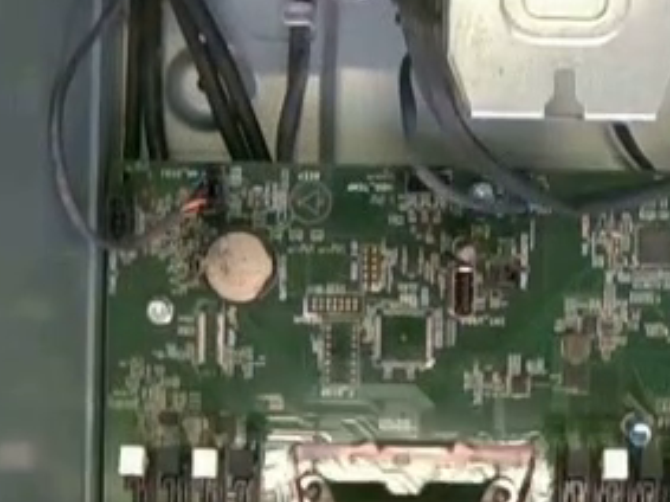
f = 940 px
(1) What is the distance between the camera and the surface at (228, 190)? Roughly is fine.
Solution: The camera is 28 cm from the surface at (228, 190).
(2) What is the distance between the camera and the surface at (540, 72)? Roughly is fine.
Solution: The camera is 19 cm from the surface at (540, 72).
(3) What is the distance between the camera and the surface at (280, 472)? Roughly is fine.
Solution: The camera is 28 cm from the surface at (280, 472).
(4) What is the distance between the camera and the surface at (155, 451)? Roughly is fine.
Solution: The camera is 27 cm from the surface at (155, 451).
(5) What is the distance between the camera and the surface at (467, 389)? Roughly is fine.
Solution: The camera is 28 cm from the surface at (467, 389).
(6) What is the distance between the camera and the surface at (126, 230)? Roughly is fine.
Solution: The camera is 28 cm from the surface at (126, 230).
